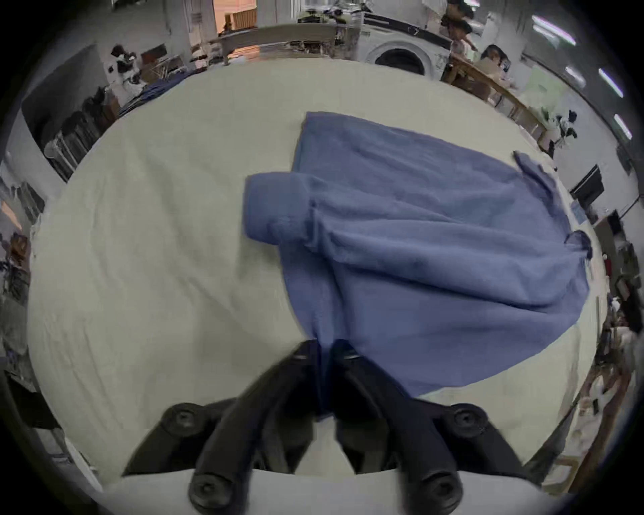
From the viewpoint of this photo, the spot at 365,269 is 127 mm away.
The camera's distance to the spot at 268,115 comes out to 200 mm.
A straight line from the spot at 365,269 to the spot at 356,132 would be 137 mm long.
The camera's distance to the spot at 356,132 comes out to 162 mm.
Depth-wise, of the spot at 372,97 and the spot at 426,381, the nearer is the spot at 426,381.
